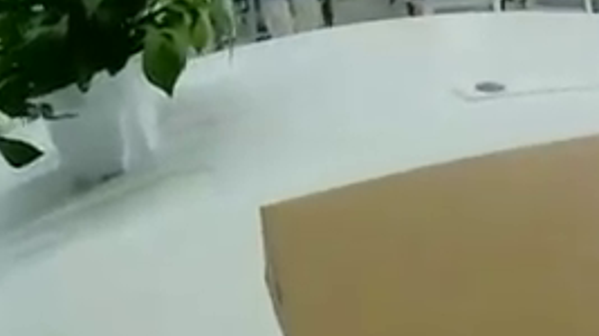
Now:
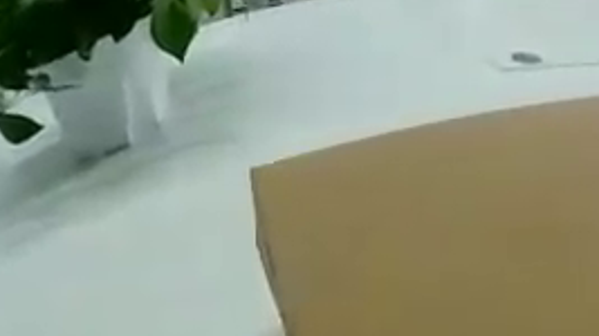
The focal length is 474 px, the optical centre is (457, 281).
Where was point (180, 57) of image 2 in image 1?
[169, 91]
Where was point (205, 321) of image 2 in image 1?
[187, 321]
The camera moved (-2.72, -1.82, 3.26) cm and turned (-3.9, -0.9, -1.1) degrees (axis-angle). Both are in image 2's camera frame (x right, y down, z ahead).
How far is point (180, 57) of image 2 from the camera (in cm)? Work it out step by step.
Match in image 1: (169, 91)
Lens distortion: too large to triangulate
Depth by eye ≈ 32.8 cm
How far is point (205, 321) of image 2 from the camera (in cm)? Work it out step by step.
Match in image 1: (187, 321)
Lens distortion: too large to triangulate
Depth by eye ≈ 24.1 cm
